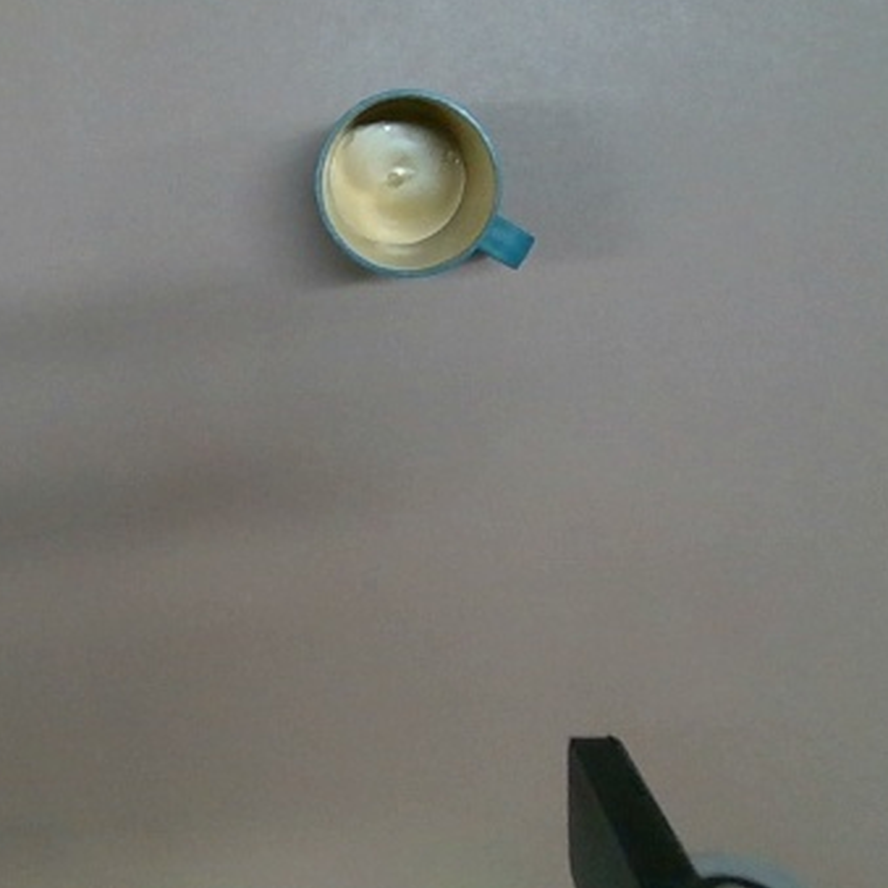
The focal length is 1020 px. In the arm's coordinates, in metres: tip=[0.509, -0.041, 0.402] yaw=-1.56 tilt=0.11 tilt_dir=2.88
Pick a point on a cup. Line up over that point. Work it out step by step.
Cup: pixel (412, 187)
Going straight down, the gripper lands at: (337, 329)
Gap right in the image: about 0.041 m
Gap up in the image: about 0.077 m
Image right, in the arm's axes = (cos(yaw), sin(yaw)) = (cos(-1.56), sin(-1.56)) = (0.011, -1.000)
Image up, in the arm's axes = (-sin(yaw), cos(yaw)) = (1.000, 0.011)
Move = gap right * image right + gap up * image up = 0.041 * (0.011, -1.000) + 0.077 * (1.000, 0.011) = (0.077, -0.040) m
Target = tip + move = (0.509, -0.041) + (0.077, -0.040) = (0.586, -0.081) m
Distance to move = sqrt(0.077^2 + (-0.040)^2) = 0.087 m
Lined up before the move (within 0.02 m)? 0.087 >= 0.02, so no
